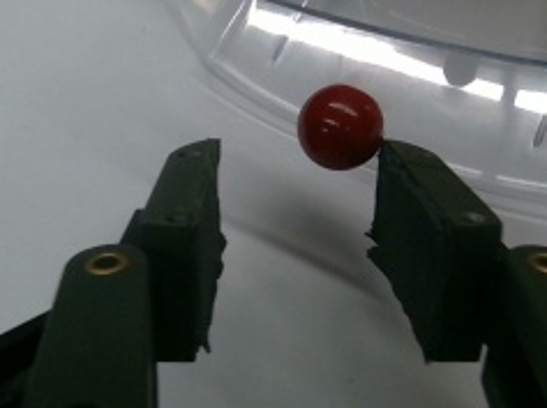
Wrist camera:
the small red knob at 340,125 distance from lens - 0.099m
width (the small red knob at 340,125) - 0.017m
